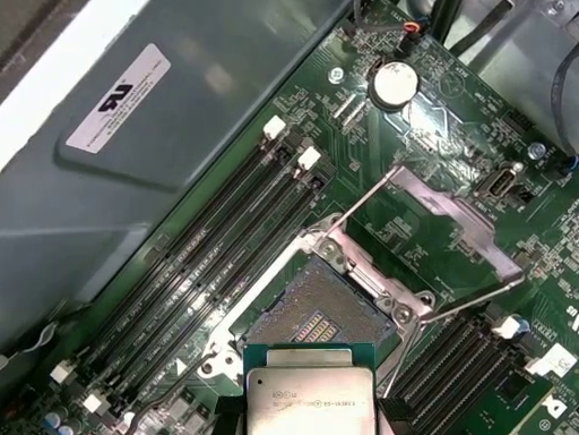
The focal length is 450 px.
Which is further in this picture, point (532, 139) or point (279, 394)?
point (532, 139)

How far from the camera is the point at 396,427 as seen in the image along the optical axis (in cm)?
12.3

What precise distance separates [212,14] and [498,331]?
171 millimetres

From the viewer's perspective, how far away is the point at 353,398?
0.14 metres

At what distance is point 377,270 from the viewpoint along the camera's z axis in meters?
0.20

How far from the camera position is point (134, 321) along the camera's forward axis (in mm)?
214

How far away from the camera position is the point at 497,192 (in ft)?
0.66

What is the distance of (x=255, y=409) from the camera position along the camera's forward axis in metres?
0.14

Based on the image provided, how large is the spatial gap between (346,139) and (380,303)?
0.08 m

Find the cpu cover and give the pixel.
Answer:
(440, 201)

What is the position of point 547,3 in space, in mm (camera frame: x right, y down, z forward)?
(129, -106, 225)

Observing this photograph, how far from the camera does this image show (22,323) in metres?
0.17

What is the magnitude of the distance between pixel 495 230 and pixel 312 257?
0.09 meters

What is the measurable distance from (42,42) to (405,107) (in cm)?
17.6

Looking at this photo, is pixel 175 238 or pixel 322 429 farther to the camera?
pixel 175 238

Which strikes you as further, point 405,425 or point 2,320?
point 2,320

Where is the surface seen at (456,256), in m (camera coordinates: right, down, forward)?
(0.079, 0.019, 0.213)

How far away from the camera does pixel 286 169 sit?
21.1 cm
